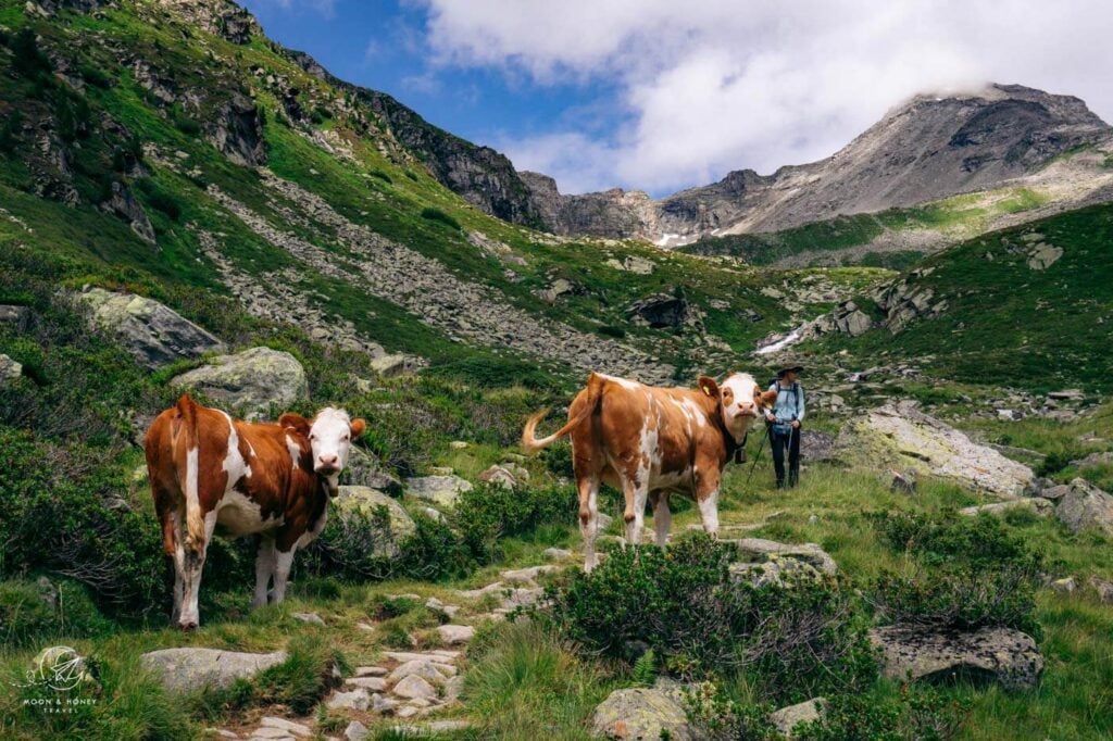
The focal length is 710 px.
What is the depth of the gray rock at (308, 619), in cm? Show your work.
Edge pixels: (291, 616), (324, 620)
Actual size ≈ 32.6 cm
Size in the image = sqrt((324 - 291)^2 + (620 - 616)^2) = 33 px
Distance = focal length * actual size / size in the image = 710 * 32.6 / 33 = 701.4 cm
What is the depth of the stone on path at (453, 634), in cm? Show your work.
Edge pixels: (437, 632), (474, 632)
Actual size ≈ 38.2 cm
Size in the image = 474 - 437 = 37 px
Distance = focal length * actual size / size in the image = 710 * 38.2 / 37 = 733.0 cm
